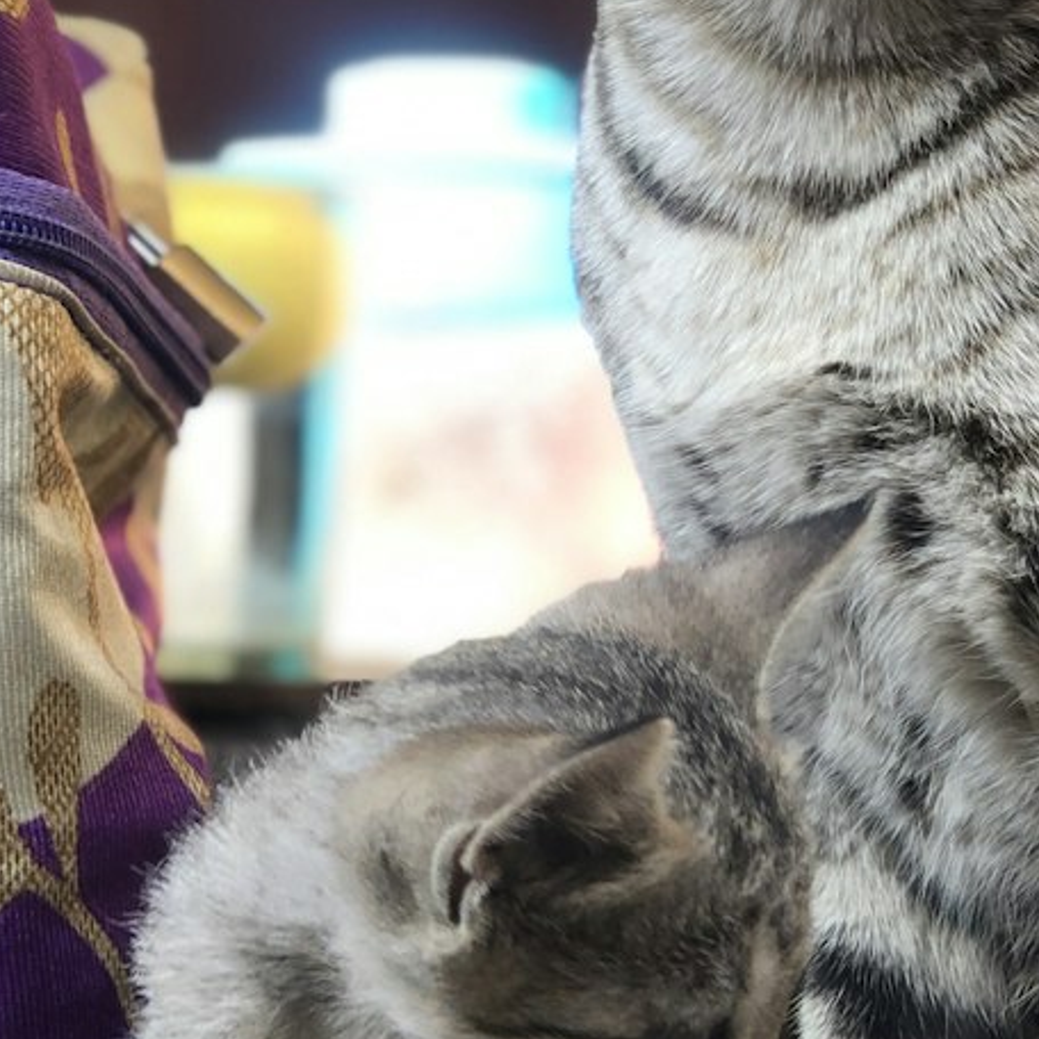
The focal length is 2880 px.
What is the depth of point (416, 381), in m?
1.072
